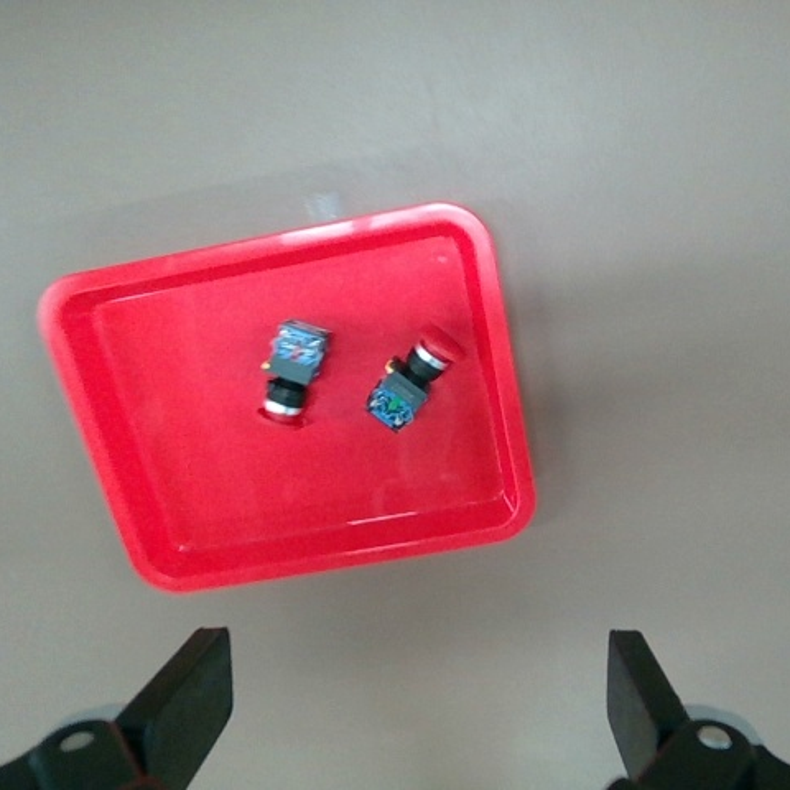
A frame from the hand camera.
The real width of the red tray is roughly 33 centimetres.
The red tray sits 53 centimetres from the camera.
